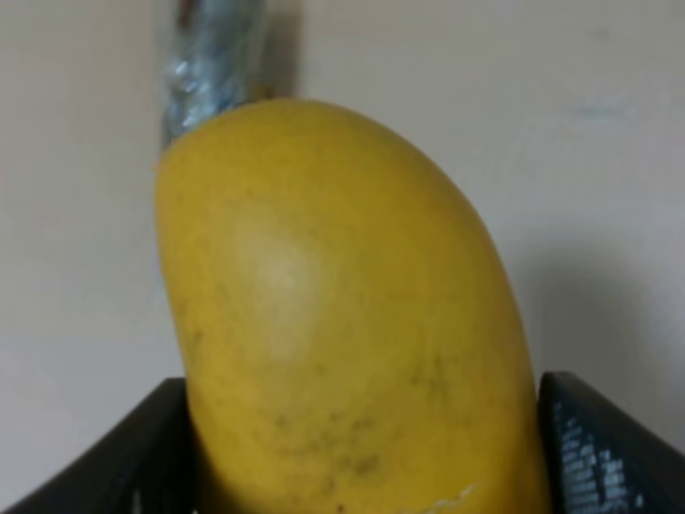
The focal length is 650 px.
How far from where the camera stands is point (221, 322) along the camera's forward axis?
92mm

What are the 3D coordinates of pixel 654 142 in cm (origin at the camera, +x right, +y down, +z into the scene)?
(13.0, -4.9, 27.7)

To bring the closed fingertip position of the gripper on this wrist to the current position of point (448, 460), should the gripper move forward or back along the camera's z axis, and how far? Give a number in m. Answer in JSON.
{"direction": "back", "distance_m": 0.030}

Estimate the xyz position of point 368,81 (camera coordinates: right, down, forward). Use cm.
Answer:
(1.0, -7.4, 27.5)

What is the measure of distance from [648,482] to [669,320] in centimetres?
20.6

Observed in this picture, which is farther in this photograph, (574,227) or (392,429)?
(574,227)

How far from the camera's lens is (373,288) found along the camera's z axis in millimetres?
88

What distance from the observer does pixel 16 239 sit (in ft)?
0.890

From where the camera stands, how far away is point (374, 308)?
8.7 cm

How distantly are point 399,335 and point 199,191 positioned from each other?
3.6 cm

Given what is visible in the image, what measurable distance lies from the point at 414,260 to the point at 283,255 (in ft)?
0.059

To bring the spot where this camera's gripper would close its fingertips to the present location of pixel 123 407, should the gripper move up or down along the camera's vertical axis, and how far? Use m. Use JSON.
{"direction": "down", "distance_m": 0.031}

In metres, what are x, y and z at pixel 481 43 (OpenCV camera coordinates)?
(0.057, -0.091, 0.276)

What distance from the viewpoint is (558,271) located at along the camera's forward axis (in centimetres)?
27.4

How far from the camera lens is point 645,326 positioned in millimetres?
274

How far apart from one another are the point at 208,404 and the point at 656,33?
26.4cm

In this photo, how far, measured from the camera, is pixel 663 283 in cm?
27.5

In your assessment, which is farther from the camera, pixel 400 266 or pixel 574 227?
pixel 574 227

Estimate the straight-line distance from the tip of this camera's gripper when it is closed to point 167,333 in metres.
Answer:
0.169

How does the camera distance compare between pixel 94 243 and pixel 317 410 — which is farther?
pixel 94 243

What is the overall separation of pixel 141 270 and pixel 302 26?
0.122 meters

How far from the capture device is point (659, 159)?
0.907 ft

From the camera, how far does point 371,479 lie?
87 mm

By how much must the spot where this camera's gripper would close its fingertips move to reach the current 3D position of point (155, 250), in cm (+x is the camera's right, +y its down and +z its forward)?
(-8.1, -3.4, 15.2)

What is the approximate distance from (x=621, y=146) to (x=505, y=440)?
0.707 ft
